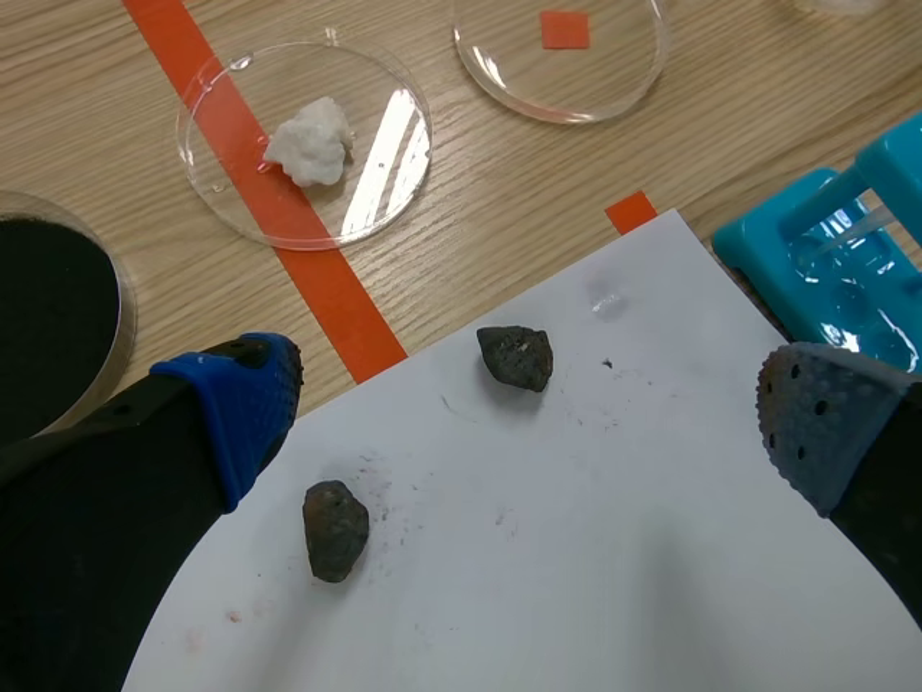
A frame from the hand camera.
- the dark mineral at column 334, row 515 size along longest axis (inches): 1
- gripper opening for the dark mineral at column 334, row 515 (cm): 2
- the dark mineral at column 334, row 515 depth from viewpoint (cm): 16
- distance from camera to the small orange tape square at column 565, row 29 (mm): 241
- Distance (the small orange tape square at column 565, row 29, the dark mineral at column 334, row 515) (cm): 22
